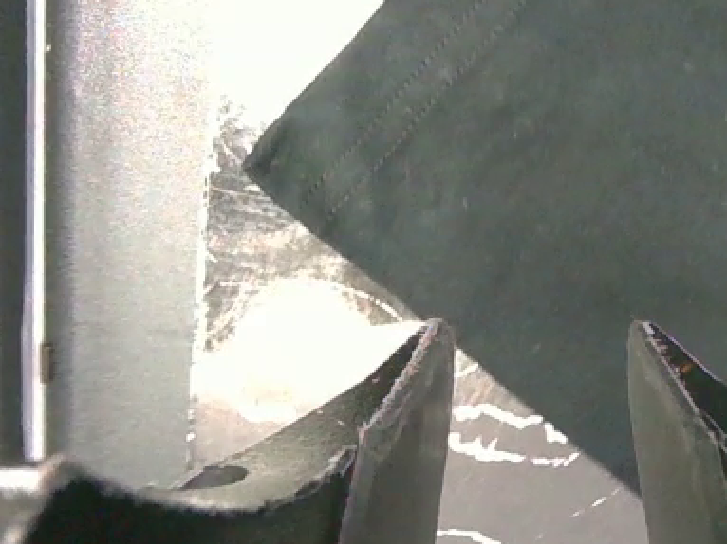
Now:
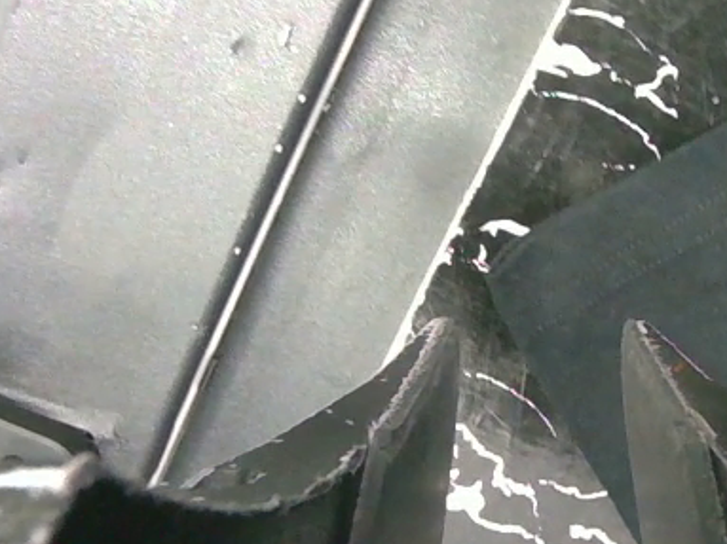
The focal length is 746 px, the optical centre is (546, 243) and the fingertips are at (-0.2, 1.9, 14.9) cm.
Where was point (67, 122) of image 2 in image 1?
out of view
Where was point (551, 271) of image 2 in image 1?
[321, 146]
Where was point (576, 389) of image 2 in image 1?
[402, 269]
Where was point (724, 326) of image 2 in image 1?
[533, 151]
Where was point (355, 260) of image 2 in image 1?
[142, 199]
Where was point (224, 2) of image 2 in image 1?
out of view
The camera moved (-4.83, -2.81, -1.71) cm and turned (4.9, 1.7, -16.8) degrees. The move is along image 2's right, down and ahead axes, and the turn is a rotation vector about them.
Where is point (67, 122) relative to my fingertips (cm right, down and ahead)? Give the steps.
Same point in image 1: out of view, so can't triangulate
Estimated depth ≈ 16.5 cm
Right of the camera = (x − centre x) × depth / focal length = (67 − 546) × 16.5 / 746 = -10.6 cm
Down from the camera = (y − centre y) × depth / focal length = (122 − 243) × 16.5 / 746 = -2.7 cm
Offset = (right, down, depth) − fingertips = (-10.6, -2.7, 16.5) − (-0.2, 1.9, 14.9) = (-10.4, -4.6, 1.6) cm
If I closed now, would that point be between the fingertips? no
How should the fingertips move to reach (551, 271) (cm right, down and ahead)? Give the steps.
Same point in image 1: (321, 146)
Lens distortion: small
Corrected for the turn = (321, 146) rotated by (-4.9, -1.7, 16.8) degrees = (328, 145)
Disparity in x = 328 − 551 = -223 px
Pixels from centre = 328 − 546 = -218 px
Depth = (focal length × move right − pixels from centre × move ahead) / disparity = (746 × (-4.83) − (-218) × (-1.71)) / (-223) = (-3603.18 − 372.78) / (-223) = -3975.96 / (-223) = 17.8 cm
Right of the camera = (x − centre x) × depth / focal length = (551 − 546) × 17.8 / 746 = 0.1 cm
Down from the camera = (y − centre y) × depth / focal length = (271 − 243) × 17.8 / 746 = 0.7 cm
Offset = (right, down, depth) − fingertips = (0.1, 0.7, 17.8) − (-0.2, 1.9, 14.9) = (0.3, -1.2, 2.9) cm
If I closed now, would that point be between the fingertips? no
